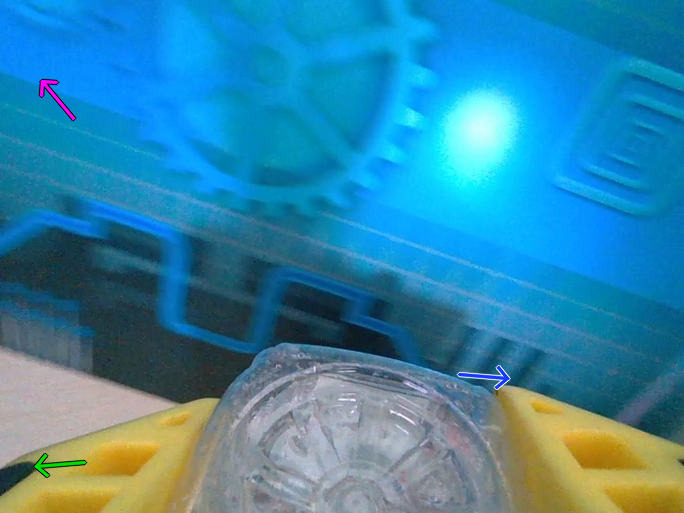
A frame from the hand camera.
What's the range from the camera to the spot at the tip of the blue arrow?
about 20 inches
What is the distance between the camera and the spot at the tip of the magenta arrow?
about 16 inches
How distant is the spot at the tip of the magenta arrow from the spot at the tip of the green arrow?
about 18 inches
